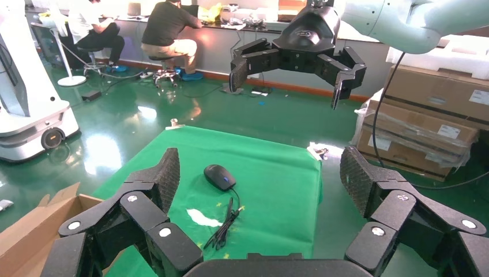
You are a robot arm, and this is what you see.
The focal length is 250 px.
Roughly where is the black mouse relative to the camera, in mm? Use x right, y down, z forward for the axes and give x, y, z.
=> (-72, 103, 719)
